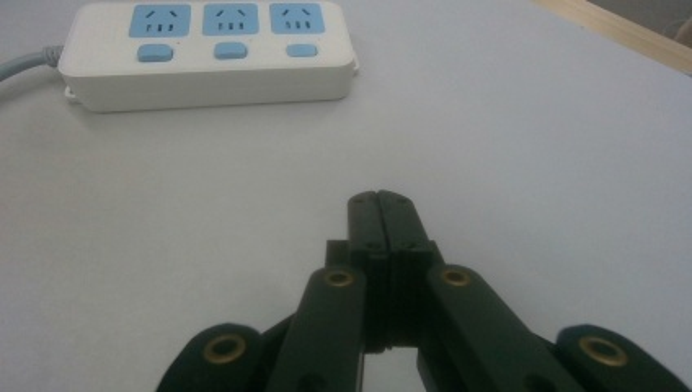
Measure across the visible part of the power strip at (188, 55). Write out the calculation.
Actual size ≈ 16.5 cm
Opposite edges: (60, 58), (353, 53)
Size in pixels = √((353 − 60)² + (58 − 53)²) = 293 px
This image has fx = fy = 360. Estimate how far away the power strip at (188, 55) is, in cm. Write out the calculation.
Depth = focal length × actual size / size in pixels = 360 × 16.5 / 293 = 20.3 cm
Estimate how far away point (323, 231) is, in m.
0.187
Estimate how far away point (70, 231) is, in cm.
17.4
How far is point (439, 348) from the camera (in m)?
0.067
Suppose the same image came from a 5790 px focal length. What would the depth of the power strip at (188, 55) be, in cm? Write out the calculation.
Depth = focal length × actual size / size in pixels = 5790 × 16.5 / 293 = 326.1 cm
